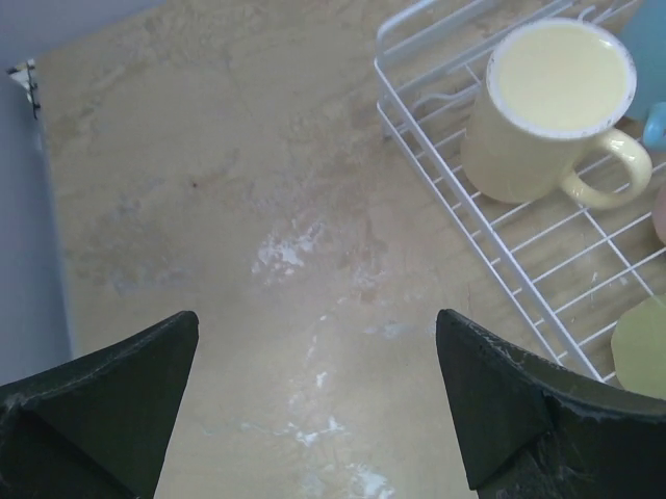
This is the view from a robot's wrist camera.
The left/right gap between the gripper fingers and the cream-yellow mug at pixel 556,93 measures 0.133 m to the right.
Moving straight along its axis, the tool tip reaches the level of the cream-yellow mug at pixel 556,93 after 0.139 m.
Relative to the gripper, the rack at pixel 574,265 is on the right.
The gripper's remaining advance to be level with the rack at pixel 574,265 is 0.137 m.
